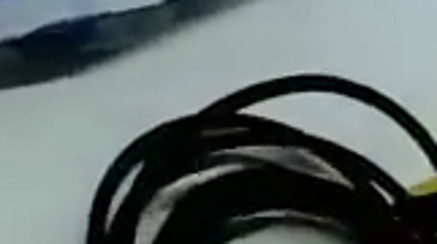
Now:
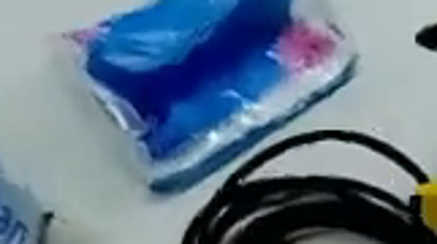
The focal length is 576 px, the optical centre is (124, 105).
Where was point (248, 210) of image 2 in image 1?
moved
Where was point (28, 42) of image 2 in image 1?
out of view
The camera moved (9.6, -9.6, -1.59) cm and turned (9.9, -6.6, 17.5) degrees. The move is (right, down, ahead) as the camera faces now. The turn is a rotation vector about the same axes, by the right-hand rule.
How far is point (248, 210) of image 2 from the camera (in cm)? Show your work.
In image 1: it moved, so can't triangulate
Estimated depth ≈ 22.8 cm
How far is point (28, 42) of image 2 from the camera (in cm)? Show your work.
In image 1: out of view, so can't triangulate
Estimated depth ≈ 32.2 cm
